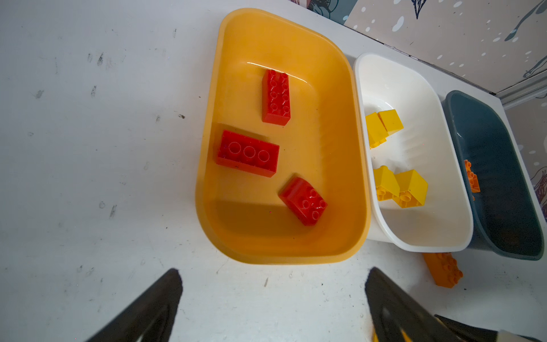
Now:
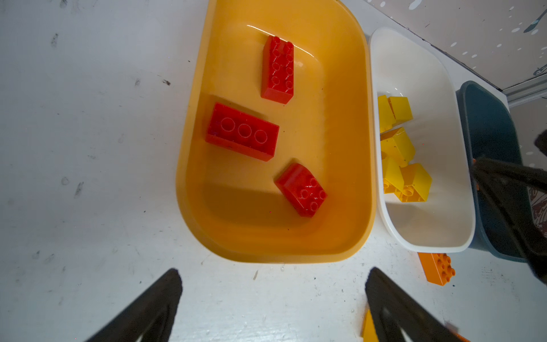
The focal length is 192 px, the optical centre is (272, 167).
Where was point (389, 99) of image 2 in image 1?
[378, 114]
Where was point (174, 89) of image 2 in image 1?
[188, 121]
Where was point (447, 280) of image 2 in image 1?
[455, 282]
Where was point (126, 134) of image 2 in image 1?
[149, 162]
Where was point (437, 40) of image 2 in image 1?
[423, 54]
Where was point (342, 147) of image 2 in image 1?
[337, 159]
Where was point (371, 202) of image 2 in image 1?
[366, 206]
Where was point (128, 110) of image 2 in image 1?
[151, 142]
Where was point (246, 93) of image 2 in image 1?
[249, 120]
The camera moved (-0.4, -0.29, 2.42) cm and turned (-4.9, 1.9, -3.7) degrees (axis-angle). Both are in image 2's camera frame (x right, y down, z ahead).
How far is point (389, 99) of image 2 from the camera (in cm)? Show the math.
In image 1: (378, 114)
Lens distortion: small
Corrected for the turn = (378, 114) rotated by (4.9, -1.9, 3.7) degrees = (376, 104)
Parallax in x = 376 − 389 = -13 px
Pixels from centre = 376 − 272 = 104 px
Depth = (focal length × move right − pixels from centre × move ahead) ÷ parallax = (192 × (-0.4) − 104 × 2.42) ÷ (-13) = (-76.8 − 251.68) ÷ (-13) = -328.48 ÷ (-13) = 25.3 cm
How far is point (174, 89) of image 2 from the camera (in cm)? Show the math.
In image 1: (188, 121)
Lens distortion: small
Corrected for the turn = (188, 121) rotated by (4.9, -1.9, 3.7) degrees = (182, 97)
Parallax in x = 182 − 174 = 8 px, too small to triangulate
Depth by eye ≈ 18.5 cm
